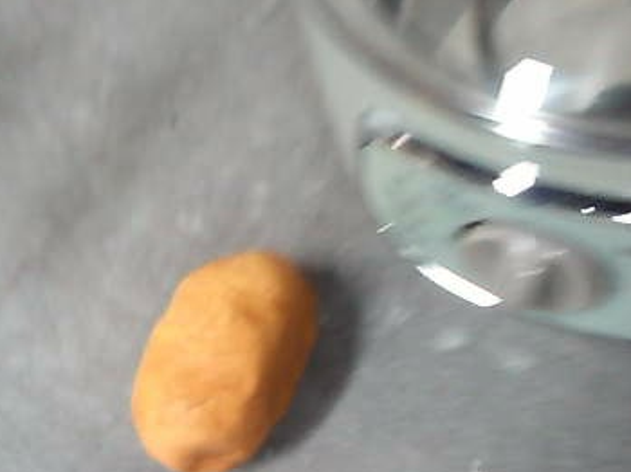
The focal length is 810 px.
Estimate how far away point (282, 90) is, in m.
0.39
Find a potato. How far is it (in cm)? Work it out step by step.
Pixel: (226, 359)
Edges: (179, 470), (269, 252)
Apparent size = √((269 − 179)² + (470 − 252)²) = 236 px
Actual size ≈ 8.9 cm
Distance = focal length × actual size / apparent size = 810 × 8.9 / 236 = 30.5 cm
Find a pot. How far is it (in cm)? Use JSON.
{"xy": [550, 269], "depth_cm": 21.4}
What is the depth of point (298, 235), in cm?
35.7
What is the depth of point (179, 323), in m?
0.30
